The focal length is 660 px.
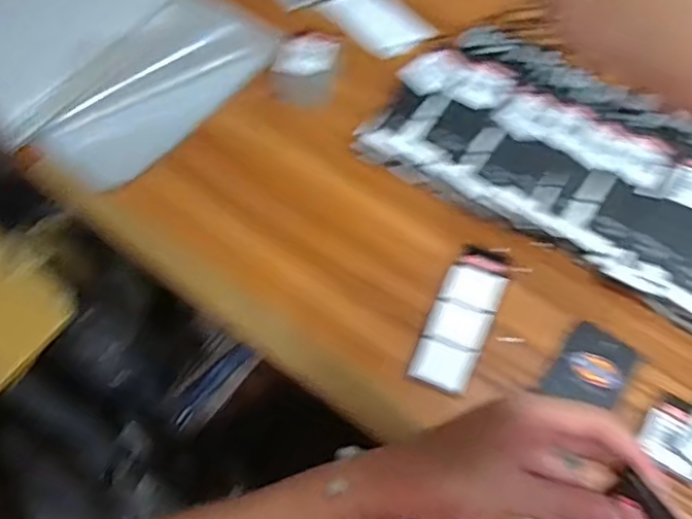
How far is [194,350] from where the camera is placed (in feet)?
4.078

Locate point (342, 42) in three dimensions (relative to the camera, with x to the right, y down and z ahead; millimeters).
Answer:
(-3, -197, 597)

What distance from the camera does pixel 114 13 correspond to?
95.7cm

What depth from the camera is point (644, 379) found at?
474 millimetres

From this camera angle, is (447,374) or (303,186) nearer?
(447,374)

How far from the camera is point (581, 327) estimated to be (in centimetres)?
49.4

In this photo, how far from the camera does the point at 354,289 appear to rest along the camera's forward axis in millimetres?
583

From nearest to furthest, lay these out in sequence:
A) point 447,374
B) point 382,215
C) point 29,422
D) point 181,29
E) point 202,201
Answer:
point 447,374, point 202,201, point 382,215, point 181,29, point 29,422

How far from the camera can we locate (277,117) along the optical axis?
0.568 meters

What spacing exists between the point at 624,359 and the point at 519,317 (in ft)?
0.261

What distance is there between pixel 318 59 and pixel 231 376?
0.897 meters

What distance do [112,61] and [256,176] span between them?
0.721 ft

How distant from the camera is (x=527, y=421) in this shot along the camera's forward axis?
32.8cm

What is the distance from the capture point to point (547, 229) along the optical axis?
52.0cm

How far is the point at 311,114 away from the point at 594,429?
0.370 metres

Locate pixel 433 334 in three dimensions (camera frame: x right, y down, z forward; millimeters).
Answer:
(64, 55, 488)

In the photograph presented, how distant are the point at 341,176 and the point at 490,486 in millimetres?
331

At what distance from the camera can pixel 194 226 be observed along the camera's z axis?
1.751 feet

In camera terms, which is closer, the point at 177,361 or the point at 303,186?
the point at 303,186

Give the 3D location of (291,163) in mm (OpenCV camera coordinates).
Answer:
(-47, -84, 569)

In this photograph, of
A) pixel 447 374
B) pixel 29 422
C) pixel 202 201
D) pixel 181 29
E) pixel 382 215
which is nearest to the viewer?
pixel 447 374

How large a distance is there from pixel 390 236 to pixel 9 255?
32.8 centimetres

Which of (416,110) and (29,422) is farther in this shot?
(29,422)
